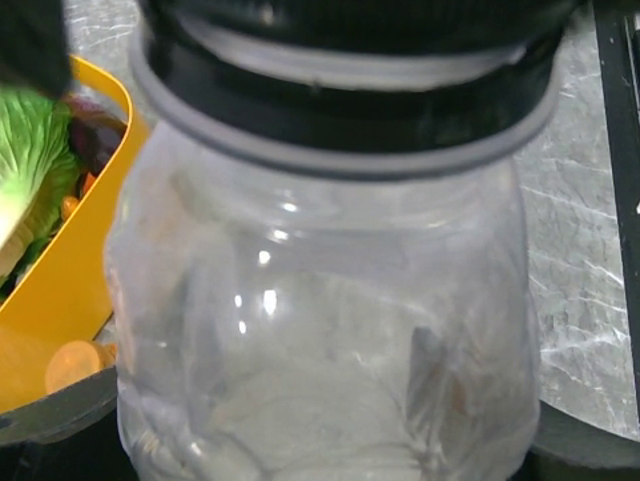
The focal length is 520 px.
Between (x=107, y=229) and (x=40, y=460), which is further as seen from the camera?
(x=107, y=229)

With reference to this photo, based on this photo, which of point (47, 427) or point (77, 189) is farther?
point (77, 189)

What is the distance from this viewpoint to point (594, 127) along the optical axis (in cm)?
43.0

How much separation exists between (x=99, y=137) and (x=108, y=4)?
1.017 ft

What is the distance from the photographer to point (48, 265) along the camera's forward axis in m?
0.348

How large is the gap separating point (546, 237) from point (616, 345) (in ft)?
0.308

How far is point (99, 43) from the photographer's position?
0.601 meters

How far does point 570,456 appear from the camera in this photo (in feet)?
0.213

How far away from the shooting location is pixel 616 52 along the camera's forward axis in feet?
1.511

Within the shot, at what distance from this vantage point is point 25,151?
1.200ft

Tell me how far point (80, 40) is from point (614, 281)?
0.599 metres

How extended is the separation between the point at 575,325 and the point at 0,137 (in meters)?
0.419

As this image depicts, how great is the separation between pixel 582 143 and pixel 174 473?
0.438 m

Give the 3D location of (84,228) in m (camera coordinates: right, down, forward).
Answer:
(-0.162, -0.008, 0.363)

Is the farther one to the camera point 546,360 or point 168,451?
point 546,360

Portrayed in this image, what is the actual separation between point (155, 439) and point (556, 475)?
5.7cm

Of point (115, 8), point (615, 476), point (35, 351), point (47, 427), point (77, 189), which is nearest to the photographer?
point (615, 476)

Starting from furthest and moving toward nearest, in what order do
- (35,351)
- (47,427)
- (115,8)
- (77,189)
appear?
(115,8)
(77,189)
(35,351)
(47,427)

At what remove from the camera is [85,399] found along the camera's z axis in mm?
87

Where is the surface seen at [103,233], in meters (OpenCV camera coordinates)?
(-0.159, -0.004, 0.386)

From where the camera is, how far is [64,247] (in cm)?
35.4

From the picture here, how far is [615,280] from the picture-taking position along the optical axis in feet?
1.227

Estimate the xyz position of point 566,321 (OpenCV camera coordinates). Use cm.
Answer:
(17.9, 5.9, 36.9)
